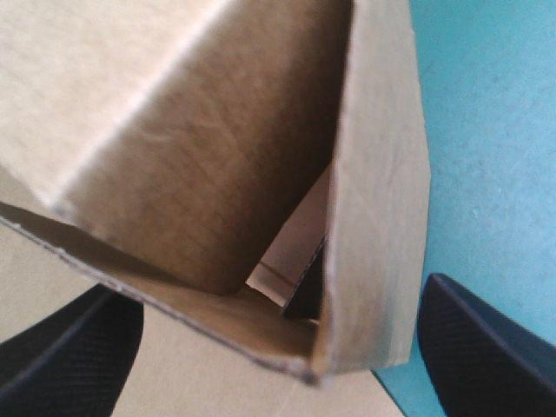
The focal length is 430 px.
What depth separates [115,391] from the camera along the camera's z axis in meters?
0.106

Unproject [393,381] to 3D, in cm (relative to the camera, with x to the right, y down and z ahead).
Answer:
(6.1, 10.1, 22.7)

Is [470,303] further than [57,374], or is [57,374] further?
[470,303]

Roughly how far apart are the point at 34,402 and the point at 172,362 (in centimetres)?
22.3

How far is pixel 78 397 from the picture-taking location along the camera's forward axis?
0.087 meters

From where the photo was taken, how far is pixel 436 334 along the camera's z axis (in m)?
0.110

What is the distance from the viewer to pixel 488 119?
9.43 inches

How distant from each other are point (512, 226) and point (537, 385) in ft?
0.565

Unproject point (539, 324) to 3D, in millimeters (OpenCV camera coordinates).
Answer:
(127, 66, 210)

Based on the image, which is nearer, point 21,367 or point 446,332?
point 21,367

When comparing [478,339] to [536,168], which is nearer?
[478,339]

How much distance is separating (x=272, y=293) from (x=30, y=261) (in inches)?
8.42

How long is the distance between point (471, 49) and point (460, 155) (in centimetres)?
6.4

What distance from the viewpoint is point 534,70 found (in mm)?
236

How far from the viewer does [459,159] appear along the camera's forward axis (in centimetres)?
24.1

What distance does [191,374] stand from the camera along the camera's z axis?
27.1 cm

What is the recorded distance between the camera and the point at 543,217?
0.219 meters
